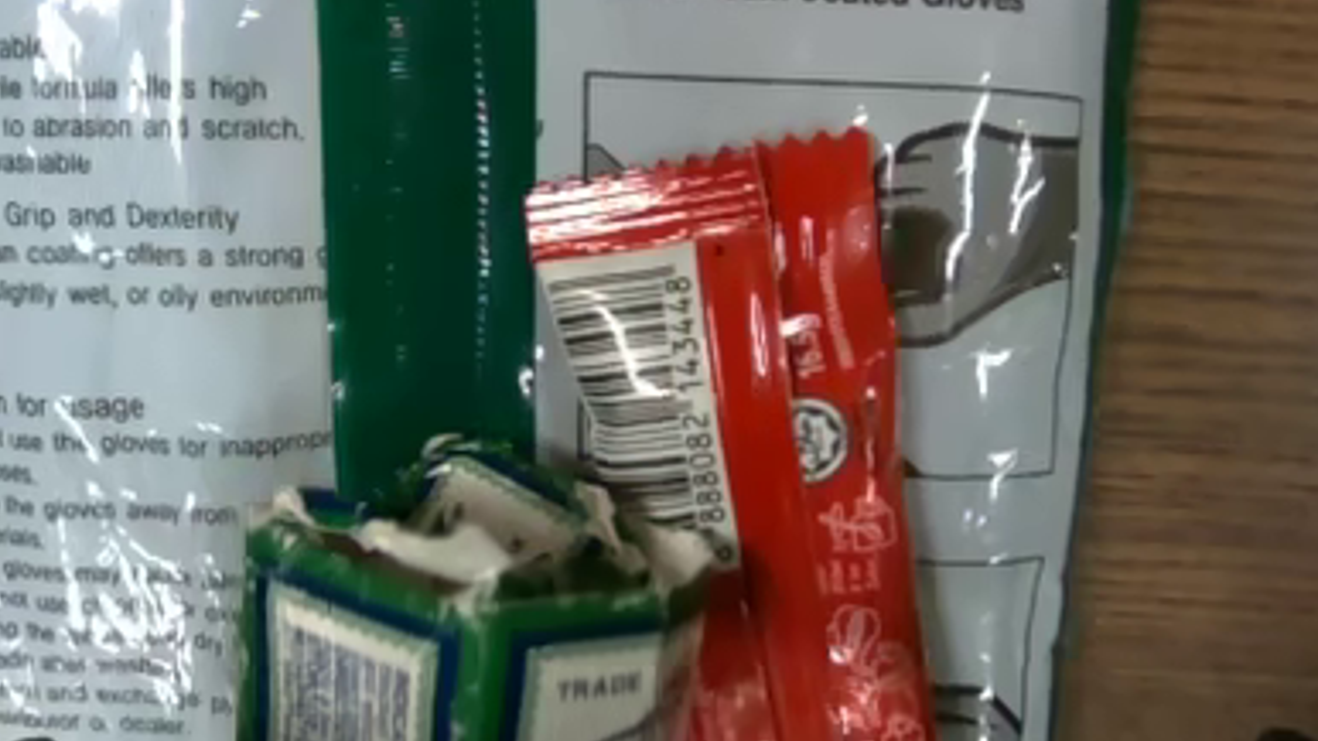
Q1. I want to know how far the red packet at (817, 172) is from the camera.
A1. Measured from the camera, the red packet at (817, 172) is 10.7 cm away.

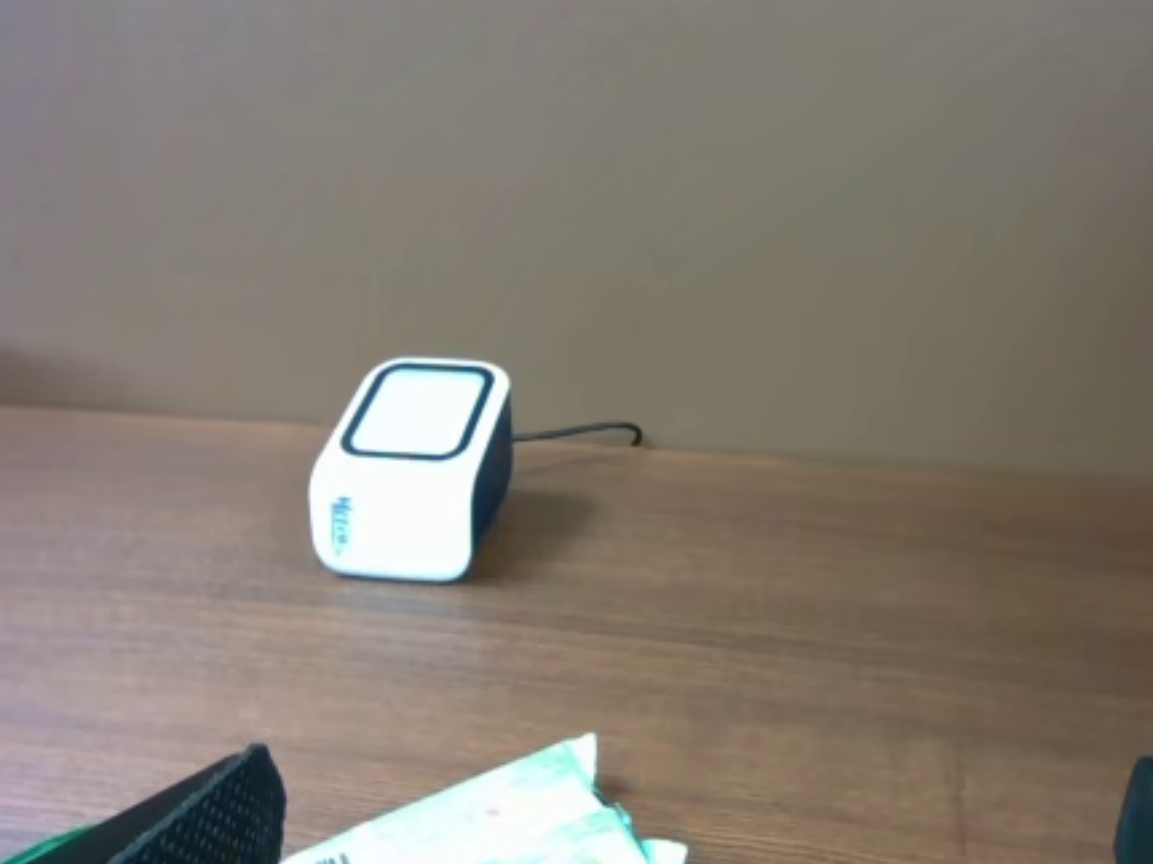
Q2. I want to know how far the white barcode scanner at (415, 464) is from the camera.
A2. Measured from the camera, the white barcode scanner at (415, 464) is 45.5 cm away.

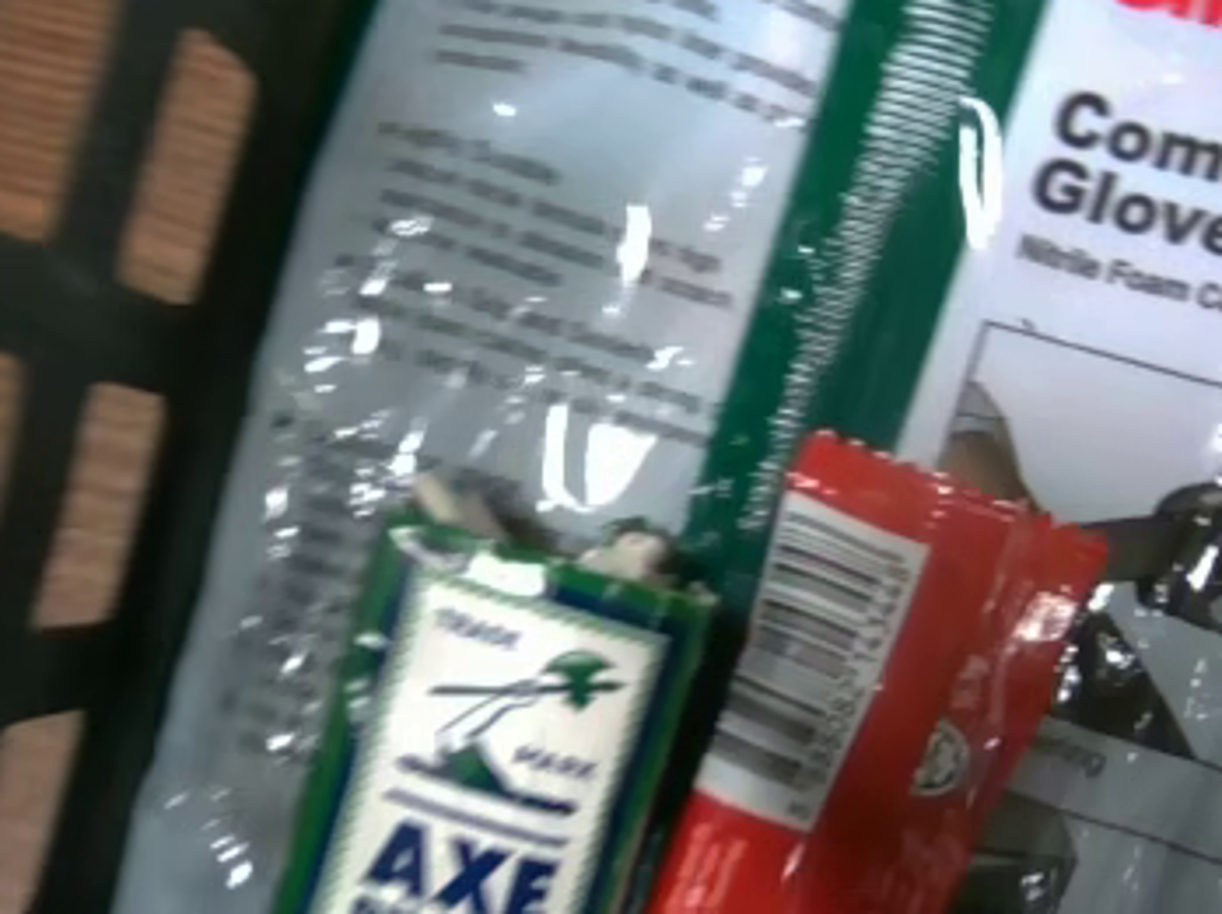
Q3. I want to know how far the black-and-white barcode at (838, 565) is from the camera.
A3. Measured from the camera, the black-and-white barcode at (838, 565) is 11.7 cm away.

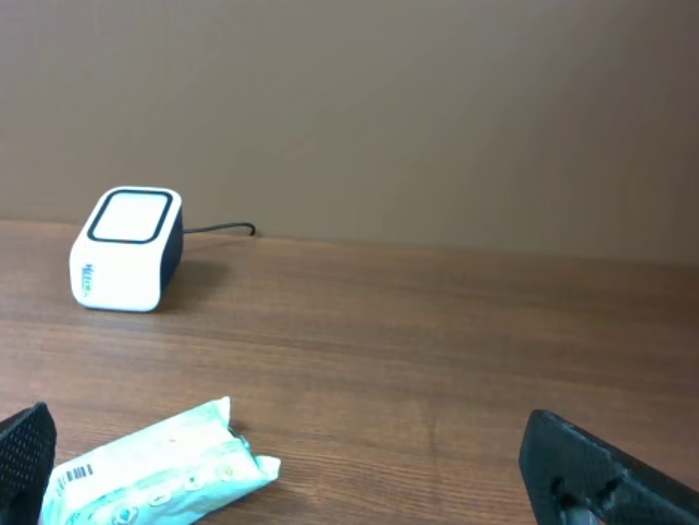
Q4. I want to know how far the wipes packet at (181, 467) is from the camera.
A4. Measured from the camera, the wipes packet at (181, 467) is 26.6 cm away.

